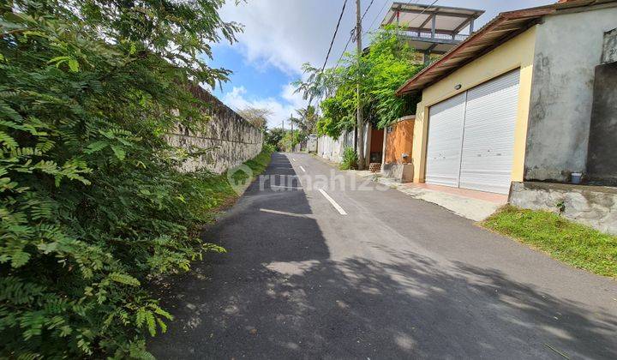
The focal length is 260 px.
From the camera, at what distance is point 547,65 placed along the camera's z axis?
5.60 meters

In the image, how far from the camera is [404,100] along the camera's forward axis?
12.4 metres

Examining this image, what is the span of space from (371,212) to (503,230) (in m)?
2.56

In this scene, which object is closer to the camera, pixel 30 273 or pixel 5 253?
pixel 5 253

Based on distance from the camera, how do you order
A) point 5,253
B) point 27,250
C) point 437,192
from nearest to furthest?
point 5,253 < point 27,250 < point 437,192

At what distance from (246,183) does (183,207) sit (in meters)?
7.04

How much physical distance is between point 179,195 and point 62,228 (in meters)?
1.17

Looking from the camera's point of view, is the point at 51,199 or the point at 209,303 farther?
the point at 209,303

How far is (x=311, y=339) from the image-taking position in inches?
80.5

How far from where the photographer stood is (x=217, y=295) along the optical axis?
2.58 meters

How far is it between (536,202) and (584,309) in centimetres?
330

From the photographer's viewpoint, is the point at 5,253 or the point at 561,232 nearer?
the point at 5,253

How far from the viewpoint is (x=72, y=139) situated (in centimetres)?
158

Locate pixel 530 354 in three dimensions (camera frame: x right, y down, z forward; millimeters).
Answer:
(1676, 1315, 1984)

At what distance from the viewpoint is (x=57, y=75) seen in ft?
5.26

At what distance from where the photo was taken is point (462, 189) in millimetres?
8023

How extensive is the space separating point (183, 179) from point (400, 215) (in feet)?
15.8

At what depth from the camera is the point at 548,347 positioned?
6.77 feet

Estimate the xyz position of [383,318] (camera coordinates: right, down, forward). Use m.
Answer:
(0.66, 1.22, 2.32)

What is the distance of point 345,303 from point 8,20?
322 centimetres

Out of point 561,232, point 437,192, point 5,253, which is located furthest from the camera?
point 437,192

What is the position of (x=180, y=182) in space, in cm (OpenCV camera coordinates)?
(-136, 2, 279)

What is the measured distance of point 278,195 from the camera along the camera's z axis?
7.90m
